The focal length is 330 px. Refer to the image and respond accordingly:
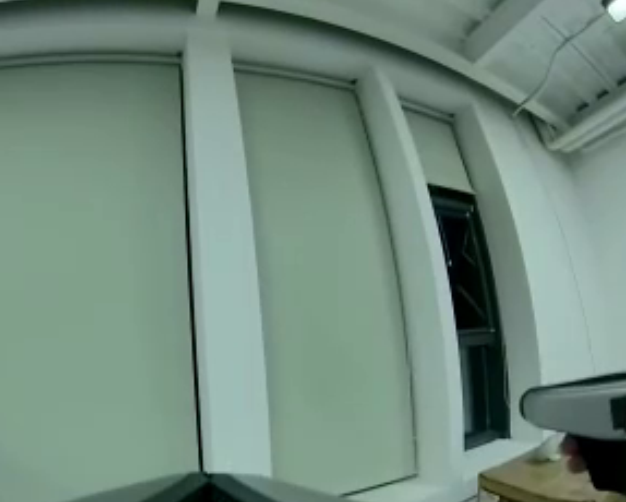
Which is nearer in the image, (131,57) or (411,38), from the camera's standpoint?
(131,57)

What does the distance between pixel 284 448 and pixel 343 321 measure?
0.553 meters

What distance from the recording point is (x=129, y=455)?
2.758 feet

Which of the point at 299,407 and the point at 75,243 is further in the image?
the point at 299,407

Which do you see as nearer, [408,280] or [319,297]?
[319,297]

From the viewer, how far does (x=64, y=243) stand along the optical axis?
0.953 m

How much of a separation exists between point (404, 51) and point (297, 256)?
5.299 ft

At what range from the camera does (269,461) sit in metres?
0.944

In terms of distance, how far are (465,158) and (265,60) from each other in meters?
1.460

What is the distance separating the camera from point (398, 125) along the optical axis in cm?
174.6

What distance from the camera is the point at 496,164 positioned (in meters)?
2.161

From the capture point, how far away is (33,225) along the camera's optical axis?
91.5 cm

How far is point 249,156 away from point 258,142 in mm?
92

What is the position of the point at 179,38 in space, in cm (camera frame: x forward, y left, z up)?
(140.2, 55.8, 104.8)

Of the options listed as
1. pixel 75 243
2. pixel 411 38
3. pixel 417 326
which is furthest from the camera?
pixel 411 38

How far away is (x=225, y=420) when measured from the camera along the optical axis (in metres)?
0.922

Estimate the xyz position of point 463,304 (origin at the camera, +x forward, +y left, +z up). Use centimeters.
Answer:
(201.8, -91.3, -29.4)

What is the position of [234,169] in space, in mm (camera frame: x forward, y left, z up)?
(1254, 288, 321)

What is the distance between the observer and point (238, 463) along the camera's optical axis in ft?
2.929

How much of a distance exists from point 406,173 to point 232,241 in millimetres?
964

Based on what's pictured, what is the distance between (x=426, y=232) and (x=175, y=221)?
1.090 m

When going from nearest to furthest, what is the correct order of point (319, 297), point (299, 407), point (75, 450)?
1. point (75, 450)
2. point (299, 407)
3. point (319, 297)

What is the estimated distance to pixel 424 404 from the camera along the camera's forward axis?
4.627ft
